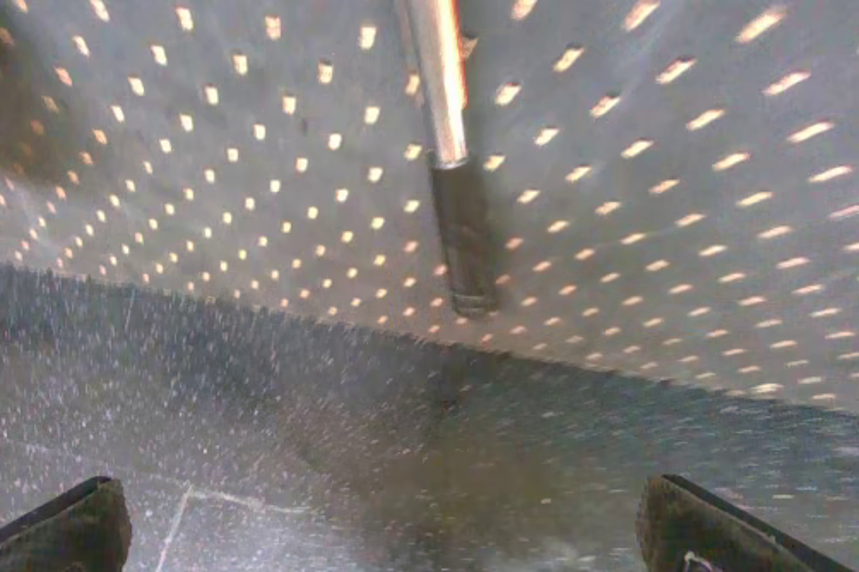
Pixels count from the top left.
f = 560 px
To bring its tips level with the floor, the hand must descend 16.7 cm.
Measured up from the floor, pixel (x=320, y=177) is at 11.0 cm.
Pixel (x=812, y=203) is 13.1 cm above the floor.
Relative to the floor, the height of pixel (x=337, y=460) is 0.0 cm.
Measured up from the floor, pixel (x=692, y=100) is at 16.0 cm.
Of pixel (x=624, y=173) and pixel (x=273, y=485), pixel (x=273, y=485) is lower.
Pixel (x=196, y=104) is 13.7 cm above the floor.
